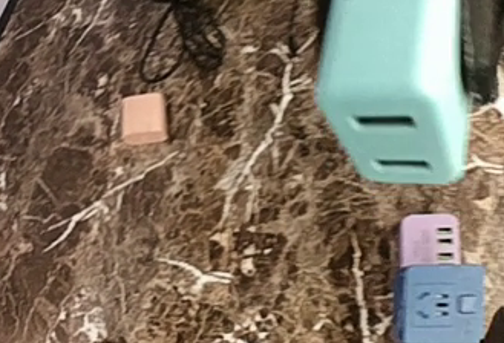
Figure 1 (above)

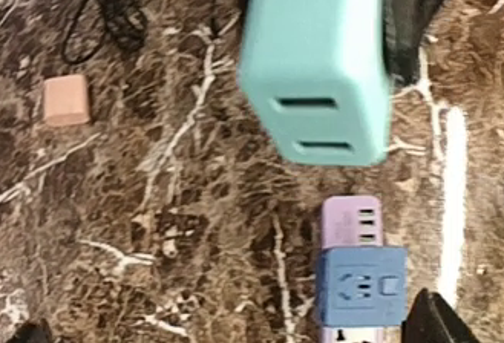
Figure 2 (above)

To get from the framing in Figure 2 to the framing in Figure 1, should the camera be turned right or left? Left
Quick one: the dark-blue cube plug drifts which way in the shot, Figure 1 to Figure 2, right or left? Left
